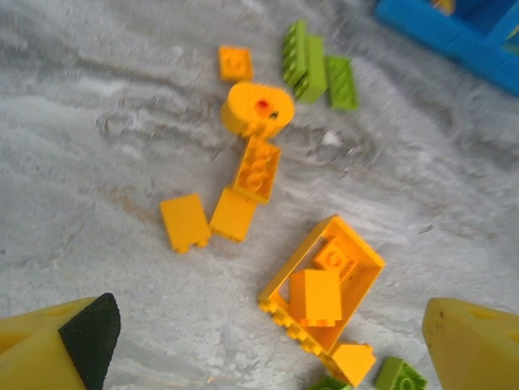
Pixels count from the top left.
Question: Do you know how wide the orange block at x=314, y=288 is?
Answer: 4 cm

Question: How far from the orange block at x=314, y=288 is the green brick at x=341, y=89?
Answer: 22 cm

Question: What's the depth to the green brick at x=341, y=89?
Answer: 35 cm

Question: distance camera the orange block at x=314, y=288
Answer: 25 cm

